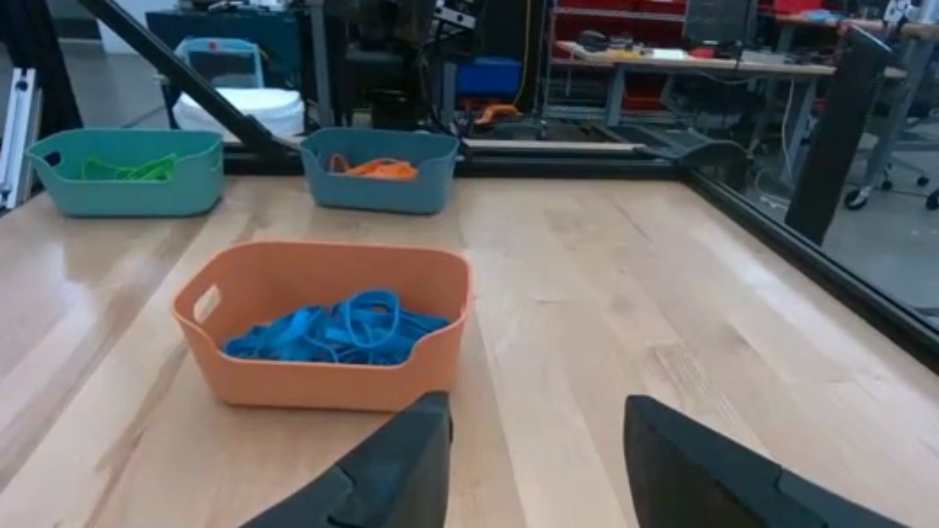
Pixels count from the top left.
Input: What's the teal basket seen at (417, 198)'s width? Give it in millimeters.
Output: roughly 148 mm
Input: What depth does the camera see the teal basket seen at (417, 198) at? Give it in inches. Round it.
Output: roughly 22 in
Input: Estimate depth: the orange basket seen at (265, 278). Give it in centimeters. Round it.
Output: roughly 37 cm
